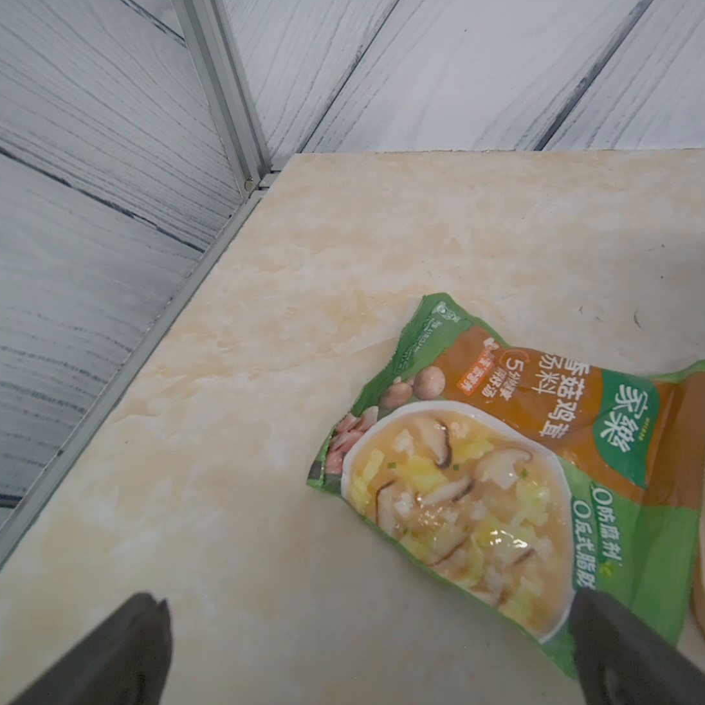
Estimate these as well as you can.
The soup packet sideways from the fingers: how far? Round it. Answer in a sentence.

Measured left/right from the fingertips, the soup packet sits 7 cm right.

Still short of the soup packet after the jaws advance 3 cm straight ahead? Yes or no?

yes

